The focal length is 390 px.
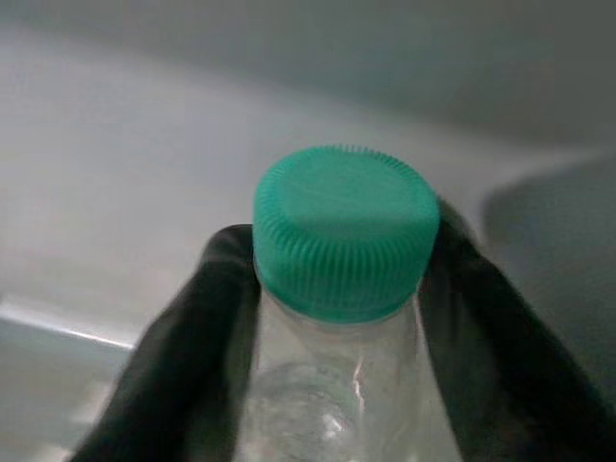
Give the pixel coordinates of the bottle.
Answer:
(337, 386)

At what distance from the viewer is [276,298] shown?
0.074 meters

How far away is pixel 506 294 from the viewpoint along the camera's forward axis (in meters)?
0.067

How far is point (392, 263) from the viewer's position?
0.220ft

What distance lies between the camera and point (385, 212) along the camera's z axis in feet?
0.234

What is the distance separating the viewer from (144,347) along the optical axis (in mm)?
61

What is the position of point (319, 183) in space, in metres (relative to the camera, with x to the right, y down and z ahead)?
(0.002, -0.008, 0.076)

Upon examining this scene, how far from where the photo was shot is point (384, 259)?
0.218 ft

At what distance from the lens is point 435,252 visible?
0.075m

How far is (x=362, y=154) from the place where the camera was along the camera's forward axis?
8.7 centimetres

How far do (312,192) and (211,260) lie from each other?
2.5cm

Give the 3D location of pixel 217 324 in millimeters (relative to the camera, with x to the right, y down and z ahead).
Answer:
(-15, 17, 66)

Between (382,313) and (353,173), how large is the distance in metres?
0.028
